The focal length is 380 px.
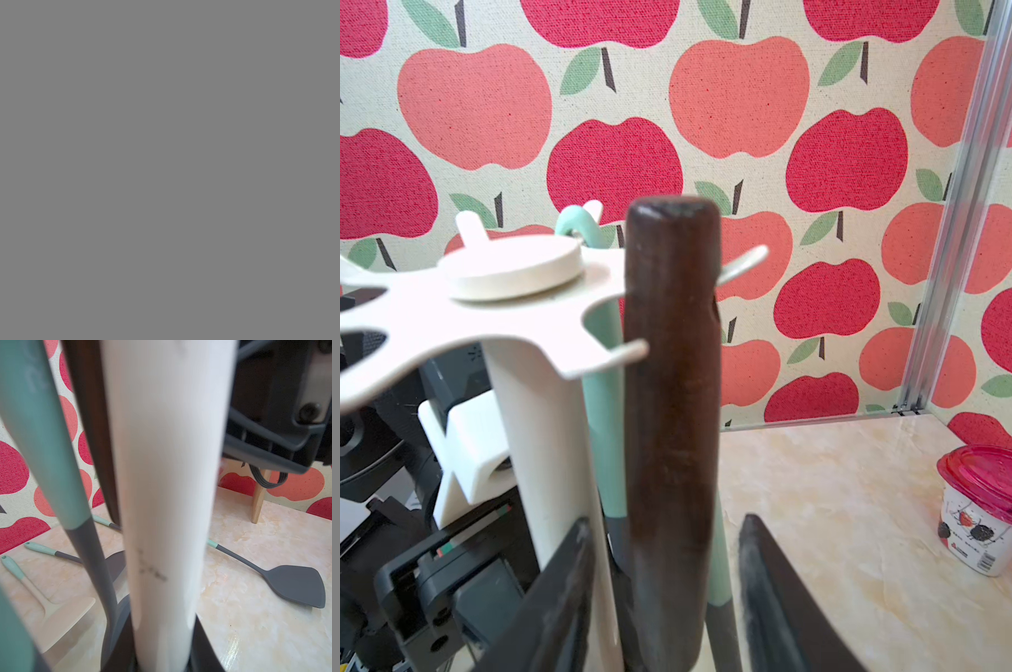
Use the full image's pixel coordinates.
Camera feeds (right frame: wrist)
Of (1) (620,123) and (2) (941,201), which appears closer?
(1) (620,123)

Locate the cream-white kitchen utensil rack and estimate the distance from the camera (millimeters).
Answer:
[506,272], 64 millimeters

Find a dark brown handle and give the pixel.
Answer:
(671, 379)

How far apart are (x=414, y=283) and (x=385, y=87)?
55.9 centimetres

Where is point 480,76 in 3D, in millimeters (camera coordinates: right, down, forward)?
(-245, -302, 452)

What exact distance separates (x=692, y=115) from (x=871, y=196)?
0.300 m

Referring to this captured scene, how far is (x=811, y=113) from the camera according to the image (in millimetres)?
518

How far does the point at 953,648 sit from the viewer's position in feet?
1.251

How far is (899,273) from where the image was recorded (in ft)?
2.107

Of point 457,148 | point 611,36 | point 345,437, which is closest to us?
point 345,437

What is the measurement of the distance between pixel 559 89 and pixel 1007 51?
23.24 inches

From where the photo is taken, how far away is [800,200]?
22.30 inches

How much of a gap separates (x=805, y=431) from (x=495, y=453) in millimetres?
615

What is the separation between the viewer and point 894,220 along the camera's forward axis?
602 mm

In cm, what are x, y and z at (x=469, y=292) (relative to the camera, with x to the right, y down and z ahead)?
(-3.6, -0.7, 6.4)

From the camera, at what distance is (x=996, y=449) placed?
443 mm

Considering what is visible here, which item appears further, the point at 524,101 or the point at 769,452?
the point at 769,452

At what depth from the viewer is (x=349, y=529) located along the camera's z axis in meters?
0.314

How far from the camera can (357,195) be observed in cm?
49.4
